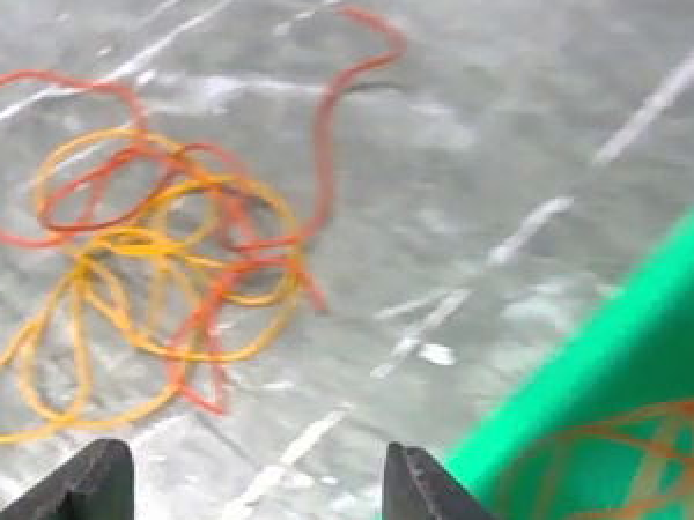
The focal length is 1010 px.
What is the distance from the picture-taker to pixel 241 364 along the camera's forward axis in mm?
337

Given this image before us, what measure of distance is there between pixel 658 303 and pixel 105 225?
19.3 cm

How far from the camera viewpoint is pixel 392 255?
332 mm

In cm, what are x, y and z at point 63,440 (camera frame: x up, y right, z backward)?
(-6.4, -10.1, -34.8)

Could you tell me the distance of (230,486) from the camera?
33.1 cm

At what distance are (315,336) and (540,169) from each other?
0.294 ft

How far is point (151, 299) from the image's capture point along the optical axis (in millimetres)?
348

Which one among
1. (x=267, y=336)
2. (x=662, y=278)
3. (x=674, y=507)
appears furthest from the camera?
(x=267, y=336)

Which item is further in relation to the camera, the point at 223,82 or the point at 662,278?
the point at 223,82

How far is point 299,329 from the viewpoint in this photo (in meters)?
0.334

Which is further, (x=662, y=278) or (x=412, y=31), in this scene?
(x=412, y=31)

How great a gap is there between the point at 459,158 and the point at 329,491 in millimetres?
116

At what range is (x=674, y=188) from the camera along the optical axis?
12.40 inches

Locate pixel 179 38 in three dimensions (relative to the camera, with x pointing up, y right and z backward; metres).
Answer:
(0.079, -0.060, -0.363)

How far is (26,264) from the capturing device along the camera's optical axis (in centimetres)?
36.2

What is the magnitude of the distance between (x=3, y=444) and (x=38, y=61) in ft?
0.467

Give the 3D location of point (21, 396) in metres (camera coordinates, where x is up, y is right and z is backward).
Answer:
(-0.049, -0.118, -0.354)

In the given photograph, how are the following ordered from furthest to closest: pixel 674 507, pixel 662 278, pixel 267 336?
pixel 267 336 → pixel 674 507 → pixel 662 278

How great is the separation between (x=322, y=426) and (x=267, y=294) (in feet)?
0.158

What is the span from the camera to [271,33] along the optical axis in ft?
1.163

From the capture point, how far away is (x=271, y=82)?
352 mm

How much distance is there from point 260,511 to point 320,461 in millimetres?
27

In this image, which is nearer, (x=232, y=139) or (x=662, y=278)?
(x=662, y=278)
